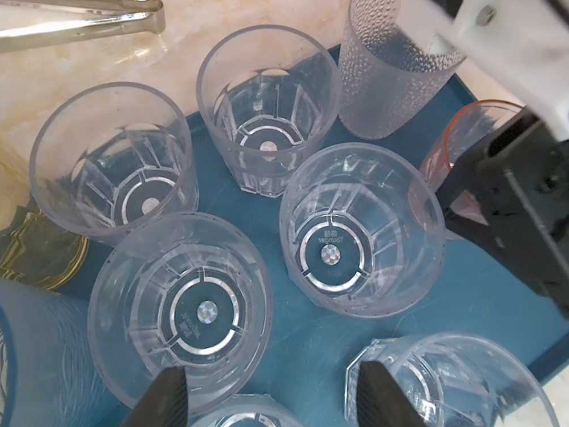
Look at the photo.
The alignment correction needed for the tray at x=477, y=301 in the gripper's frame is 5.8 in right and 4.3 in down.
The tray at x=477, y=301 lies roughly 9.1 in from the fingertips.
